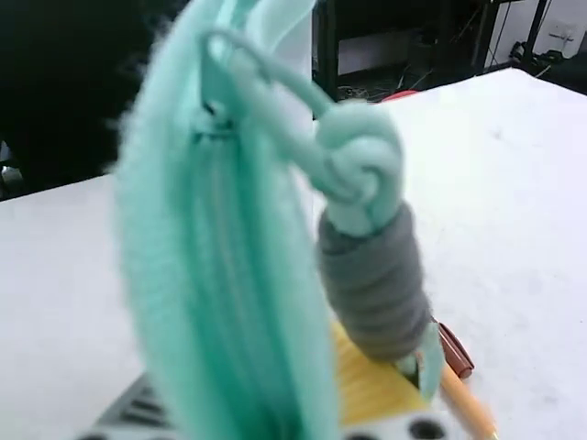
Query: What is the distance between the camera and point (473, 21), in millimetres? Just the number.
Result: 1850
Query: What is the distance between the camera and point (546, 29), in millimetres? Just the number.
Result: 2149
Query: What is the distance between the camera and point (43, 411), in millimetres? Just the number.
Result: 242
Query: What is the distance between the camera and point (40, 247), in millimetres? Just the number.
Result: 349
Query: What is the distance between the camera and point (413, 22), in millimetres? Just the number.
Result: 1879
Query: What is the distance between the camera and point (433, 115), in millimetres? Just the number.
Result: 558
